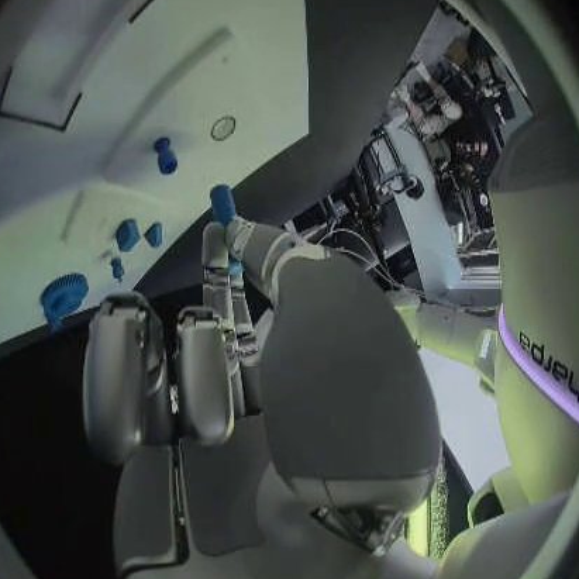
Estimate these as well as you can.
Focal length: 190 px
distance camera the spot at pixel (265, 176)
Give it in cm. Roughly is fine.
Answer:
27
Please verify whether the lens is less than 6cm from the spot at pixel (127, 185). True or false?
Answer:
false
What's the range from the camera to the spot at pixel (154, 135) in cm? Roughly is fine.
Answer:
9
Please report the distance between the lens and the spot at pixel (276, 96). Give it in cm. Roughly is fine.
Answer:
14
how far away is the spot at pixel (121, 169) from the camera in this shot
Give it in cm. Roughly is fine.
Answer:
9
